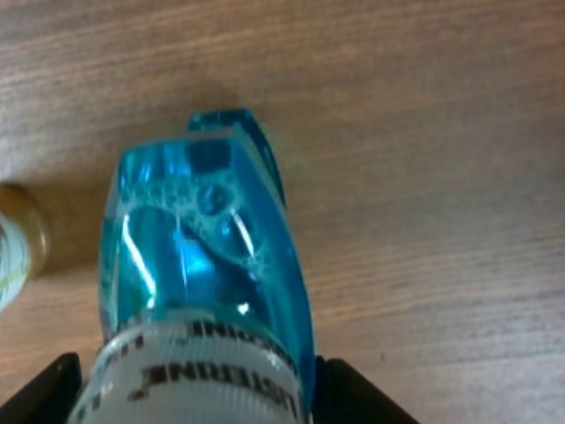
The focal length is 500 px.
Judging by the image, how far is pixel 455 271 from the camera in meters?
0.231

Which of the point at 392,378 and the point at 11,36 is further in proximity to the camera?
the point at 392,378

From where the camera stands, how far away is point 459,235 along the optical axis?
8.95 inches

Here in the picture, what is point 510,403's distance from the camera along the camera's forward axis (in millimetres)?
250

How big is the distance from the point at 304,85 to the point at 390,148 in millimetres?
45

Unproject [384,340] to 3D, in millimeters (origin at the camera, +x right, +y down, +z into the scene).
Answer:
(45, 58, 238)

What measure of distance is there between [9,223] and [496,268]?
20.6cm

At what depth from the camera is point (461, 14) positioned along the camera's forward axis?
8.02 inches

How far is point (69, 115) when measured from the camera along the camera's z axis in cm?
20.2

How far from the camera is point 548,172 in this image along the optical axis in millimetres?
223

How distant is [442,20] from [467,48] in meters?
0.015

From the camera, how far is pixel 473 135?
0.216 metres

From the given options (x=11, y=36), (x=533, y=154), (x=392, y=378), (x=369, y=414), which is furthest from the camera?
(x=392, y=378)

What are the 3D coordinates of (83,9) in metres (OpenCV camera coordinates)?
(-0.081, -0.083, 0.192)

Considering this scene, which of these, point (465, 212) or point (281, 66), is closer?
point (281, 66)

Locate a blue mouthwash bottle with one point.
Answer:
(208, 266)

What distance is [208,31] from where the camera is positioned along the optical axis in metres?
0.198

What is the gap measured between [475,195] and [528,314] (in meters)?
0.061
